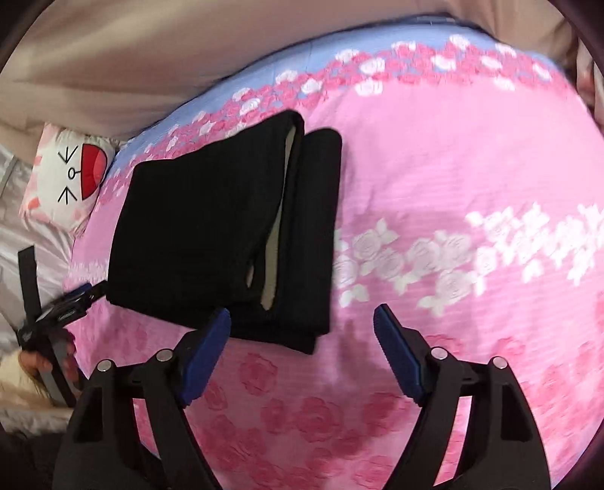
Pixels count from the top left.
Q: Depth estimate for point (483, 244), please.
Options: 46 cm | 25 cm | 14 cm
A: 14 cm
Q: Camera distance of point (125, 106)?
Options: 48 cm | 29 cm | 126 cm | 78 cm
A: 29 cm
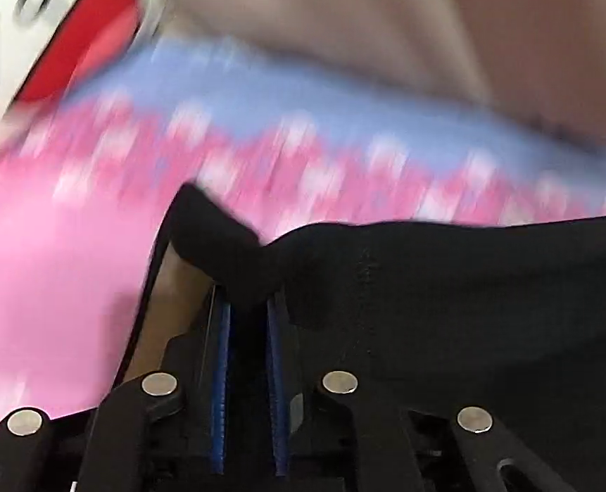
Q: Depth estimate for point (143, 193), please.
Options: 65 cm | 35 cm
A: 35 cm
Q: Camera distance of point (131, 105)?
Options: 122 cm | 41 cm | 24 cm | 70 cm
A: 41 cm
